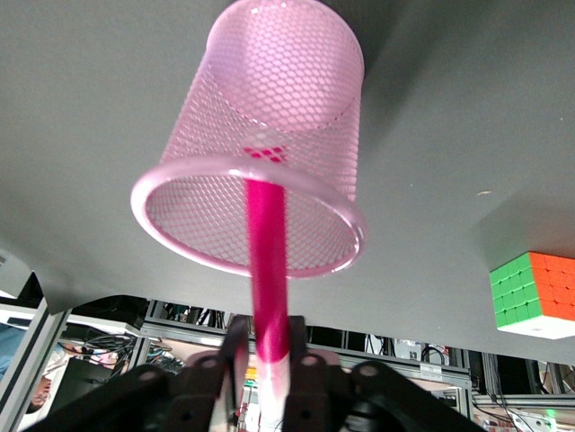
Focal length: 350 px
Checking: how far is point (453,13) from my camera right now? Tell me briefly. Looks like 14.6 cm.
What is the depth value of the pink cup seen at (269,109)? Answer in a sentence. Its depth is about 11.6 cm.
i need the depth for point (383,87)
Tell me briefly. Somewhere near 18.3 cm.
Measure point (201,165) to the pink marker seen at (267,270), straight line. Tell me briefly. Straight line: 4.6 cm.
